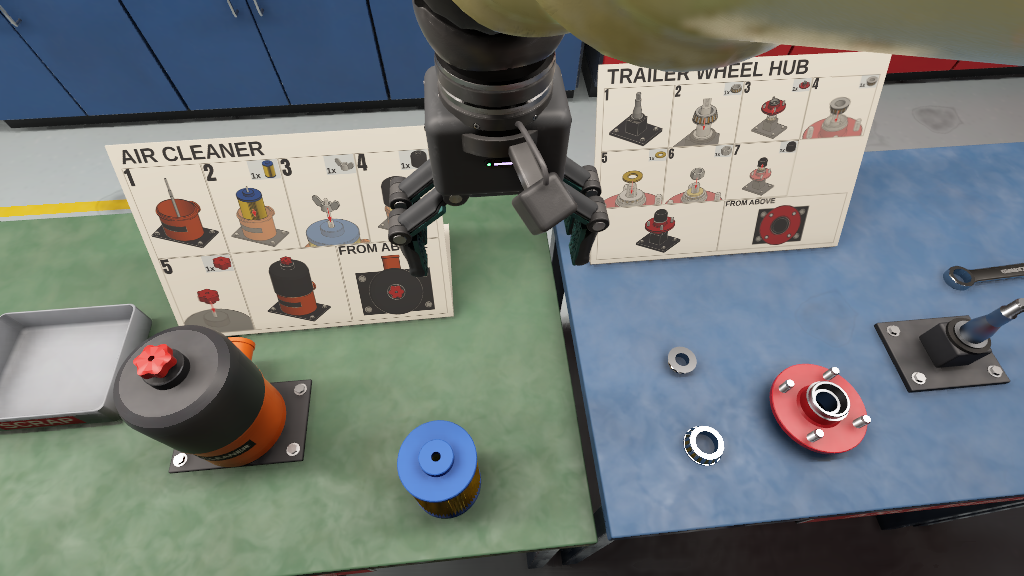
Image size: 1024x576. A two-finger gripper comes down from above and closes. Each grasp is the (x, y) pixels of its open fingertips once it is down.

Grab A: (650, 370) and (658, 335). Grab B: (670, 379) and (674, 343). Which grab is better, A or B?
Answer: B

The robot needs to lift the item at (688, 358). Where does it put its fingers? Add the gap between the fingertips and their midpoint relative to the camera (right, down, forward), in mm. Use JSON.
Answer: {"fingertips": [[661, 349], [699, 376]], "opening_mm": 64, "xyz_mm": [246, 110, 759]}

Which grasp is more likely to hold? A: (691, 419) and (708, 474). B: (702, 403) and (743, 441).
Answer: A

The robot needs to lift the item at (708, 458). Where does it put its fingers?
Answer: [[682, 423], [722, 469]]

